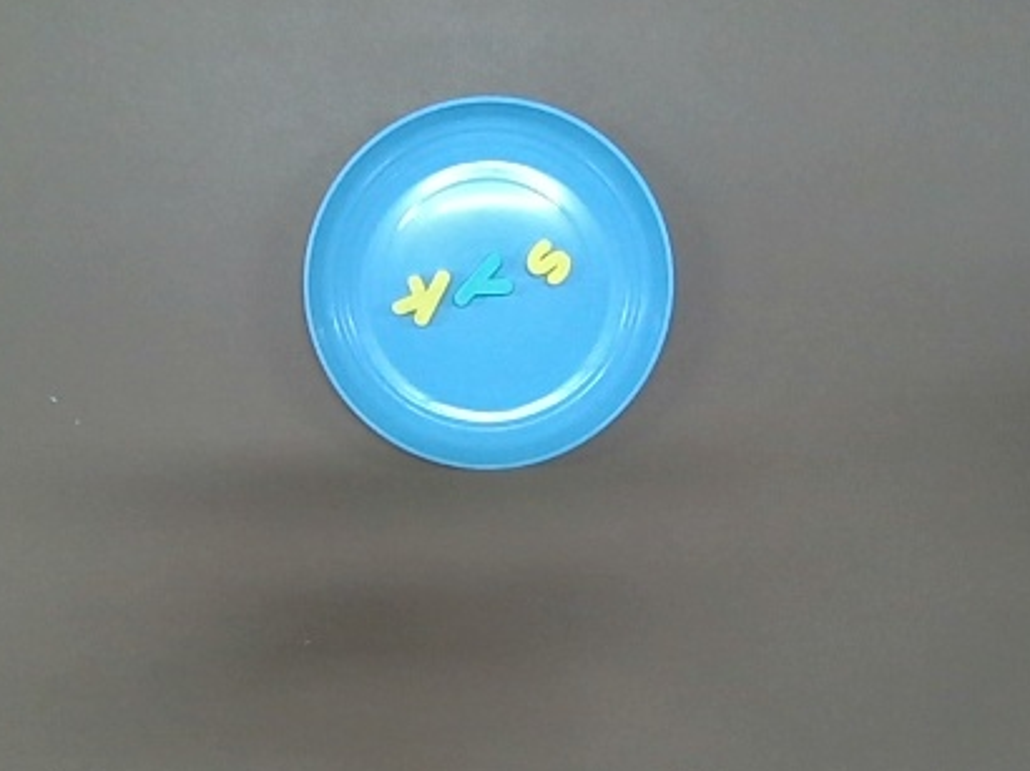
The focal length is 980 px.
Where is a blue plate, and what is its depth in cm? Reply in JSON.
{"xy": [400, 388], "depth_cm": 54.0}
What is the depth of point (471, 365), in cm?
54.2
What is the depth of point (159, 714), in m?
0.58
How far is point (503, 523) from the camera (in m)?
0.57
